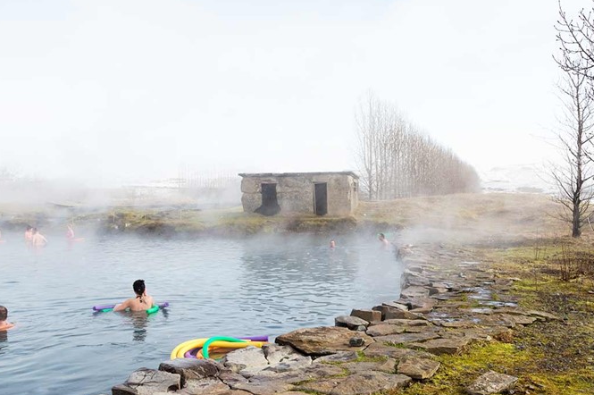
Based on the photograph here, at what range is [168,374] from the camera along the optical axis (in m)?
5.60

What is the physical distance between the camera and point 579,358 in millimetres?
4923

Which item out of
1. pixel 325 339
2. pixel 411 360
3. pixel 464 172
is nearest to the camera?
pixel 411 360

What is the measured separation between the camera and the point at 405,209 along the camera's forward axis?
95.7 feet

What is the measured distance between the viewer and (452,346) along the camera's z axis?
5.48 metres

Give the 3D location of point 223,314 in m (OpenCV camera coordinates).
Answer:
(-1.59, 2.57, 11.07)

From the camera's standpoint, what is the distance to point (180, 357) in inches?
265

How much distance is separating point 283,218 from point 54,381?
66.6ft

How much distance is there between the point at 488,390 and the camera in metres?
4.14

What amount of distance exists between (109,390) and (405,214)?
23213 millimetres

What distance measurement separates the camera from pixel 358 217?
2733 centimetres

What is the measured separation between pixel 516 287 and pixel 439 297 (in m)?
1.66

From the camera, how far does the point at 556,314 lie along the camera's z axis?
695 cm

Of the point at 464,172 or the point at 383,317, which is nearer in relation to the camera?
the point at 383,317

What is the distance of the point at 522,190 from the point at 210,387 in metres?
64.6

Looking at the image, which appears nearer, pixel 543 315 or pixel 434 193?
pixel 543 315

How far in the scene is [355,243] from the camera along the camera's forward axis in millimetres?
23441

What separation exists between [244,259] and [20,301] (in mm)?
7921

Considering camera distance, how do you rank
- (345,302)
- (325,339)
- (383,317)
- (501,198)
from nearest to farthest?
(325,339) < (383,317) < (345,302) < (501,198)

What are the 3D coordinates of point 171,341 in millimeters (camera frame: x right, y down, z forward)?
(-2254, 2606, 9185)

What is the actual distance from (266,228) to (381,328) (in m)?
19.8

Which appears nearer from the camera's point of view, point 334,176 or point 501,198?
point 334,176

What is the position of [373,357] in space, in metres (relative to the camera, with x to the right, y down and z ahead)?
(0.86, 1.77, 5.45)
